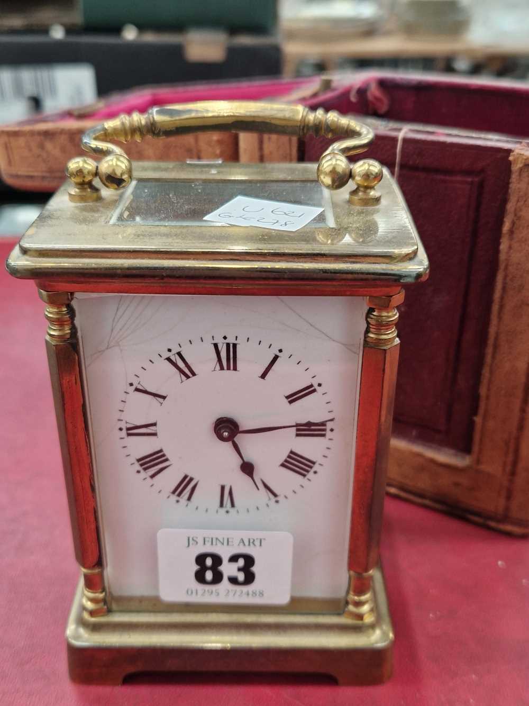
* **the brass top plate near [219, 247] → the white enamel dial near [222, 426] length:** 0.046 meters
* **the brass base plate near [230, 644] observed depth:** 0.280 meters
* **camera-nearest of the surface at [452, 335] and the white enamel dial near [222, 426]:** The white enamel dial near [222, 426]
* **the brass top plate near [219, 247] depth (from camera):** 0.242 meters
